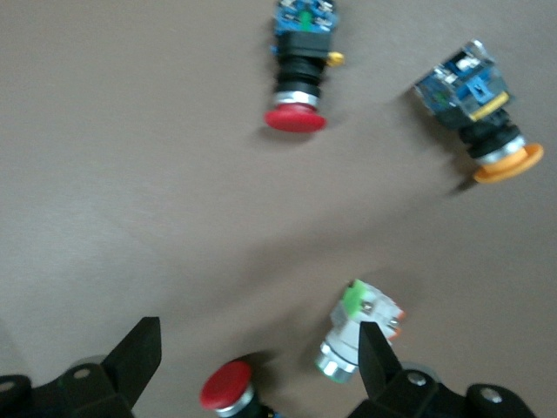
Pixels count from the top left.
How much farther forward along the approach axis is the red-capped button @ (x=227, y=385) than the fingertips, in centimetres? 5.4 cm
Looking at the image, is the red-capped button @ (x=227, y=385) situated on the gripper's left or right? left
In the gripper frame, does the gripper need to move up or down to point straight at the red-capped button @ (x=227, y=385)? down
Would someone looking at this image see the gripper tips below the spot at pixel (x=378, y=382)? no
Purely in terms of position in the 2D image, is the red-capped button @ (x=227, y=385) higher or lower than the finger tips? lower
